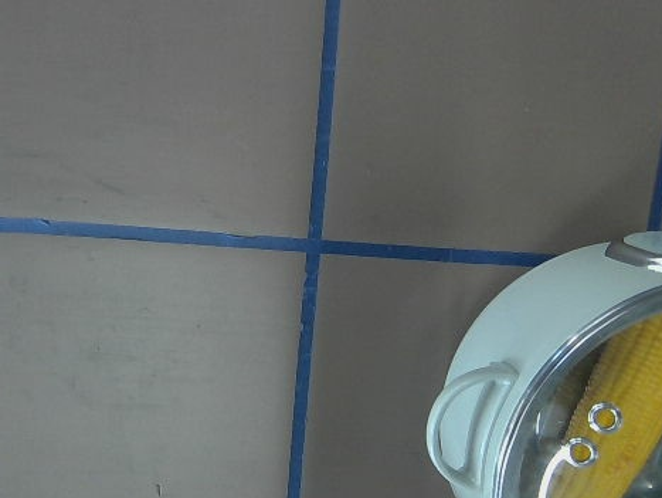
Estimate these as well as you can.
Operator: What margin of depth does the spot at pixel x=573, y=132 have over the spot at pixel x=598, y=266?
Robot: 6.9 centimetres
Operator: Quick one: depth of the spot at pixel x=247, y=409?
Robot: 47.9 centimetres
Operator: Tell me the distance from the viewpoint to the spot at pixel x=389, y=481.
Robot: 49.4 centimetres
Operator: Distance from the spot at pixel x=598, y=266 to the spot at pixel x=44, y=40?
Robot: 38.4 centimetres
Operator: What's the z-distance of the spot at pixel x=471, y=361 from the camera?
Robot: 41.8 centimetres
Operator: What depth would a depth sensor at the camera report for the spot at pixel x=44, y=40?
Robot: 43.7 centimetres
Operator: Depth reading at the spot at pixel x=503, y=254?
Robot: 47.8 centimetres
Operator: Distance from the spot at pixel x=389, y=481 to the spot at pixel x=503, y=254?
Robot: 19.0 centimetres
